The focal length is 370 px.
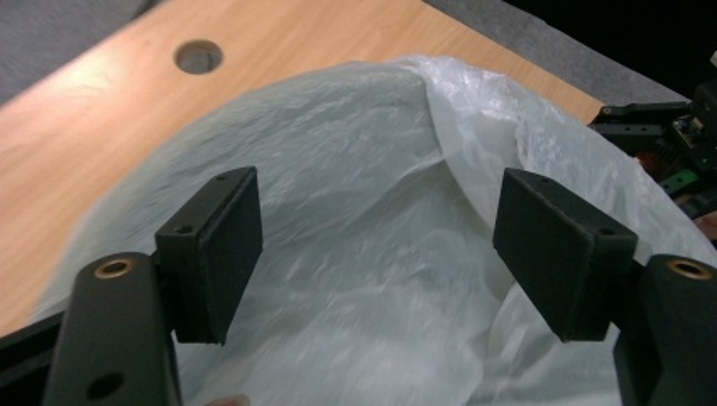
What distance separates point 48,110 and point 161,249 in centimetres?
37.6

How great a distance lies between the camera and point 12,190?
0.992ft

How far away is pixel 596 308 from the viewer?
0.249 ft

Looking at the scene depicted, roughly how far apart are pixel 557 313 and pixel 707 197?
0.747 feet

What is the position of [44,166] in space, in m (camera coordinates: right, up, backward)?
(-0.271, 0.031, -0.314)

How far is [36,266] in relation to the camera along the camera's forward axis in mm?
280

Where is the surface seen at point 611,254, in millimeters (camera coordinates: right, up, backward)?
(50, -10, -72)

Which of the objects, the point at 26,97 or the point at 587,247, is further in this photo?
the point at 26,97

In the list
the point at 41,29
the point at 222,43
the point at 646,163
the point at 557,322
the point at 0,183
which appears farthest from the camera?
the point at 41,29

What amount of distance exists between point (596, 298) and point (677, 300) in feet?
0.051

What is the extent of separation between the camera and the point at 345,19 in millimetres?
435

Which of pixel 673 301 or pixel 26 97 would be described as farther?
pixel 26 97

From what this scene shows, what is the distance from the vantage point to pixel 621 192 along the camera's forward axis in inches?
4.98

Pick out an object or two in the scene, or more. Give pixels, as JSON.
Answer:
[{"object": "crinkled bag", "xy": [372, 170]}]

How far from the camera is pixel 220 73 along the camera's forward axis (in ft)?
1.249

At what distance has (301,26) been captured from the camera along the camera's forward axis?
42.3cm

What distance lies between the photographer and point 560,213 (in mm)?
81

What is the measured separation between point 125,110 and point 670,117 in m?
0.458
